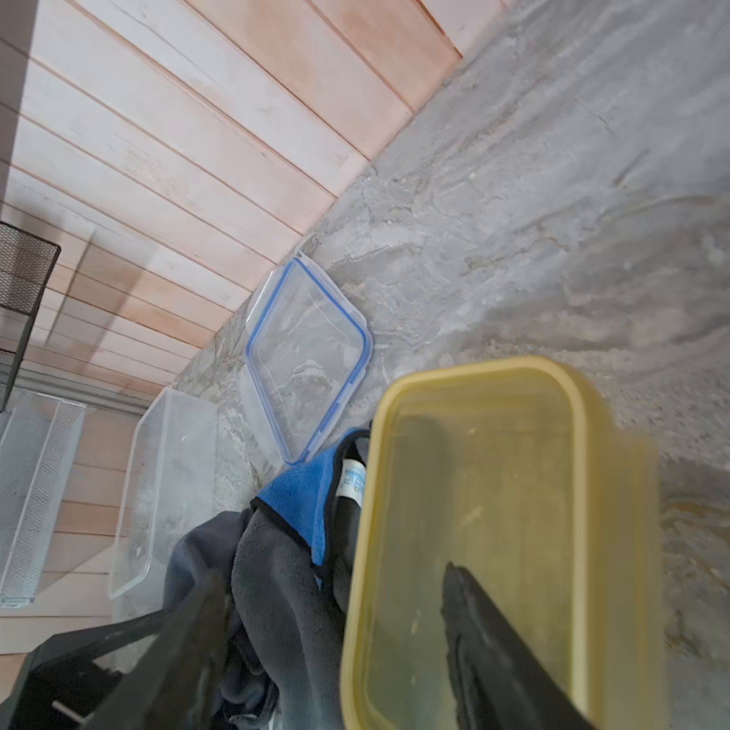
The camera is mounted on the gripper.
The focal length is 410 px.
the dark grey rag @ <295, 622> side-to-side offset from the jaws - 35 millimeters left.
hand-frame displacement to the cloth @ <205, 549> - 129 millimeters left / 236 millimeters down / 210 millimeters forward.
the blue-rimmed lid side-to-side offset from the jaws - 40 millimeters left.
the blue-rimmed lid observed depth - 474 millimeters.
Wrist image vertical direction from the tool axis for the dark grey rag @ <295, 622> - Down.
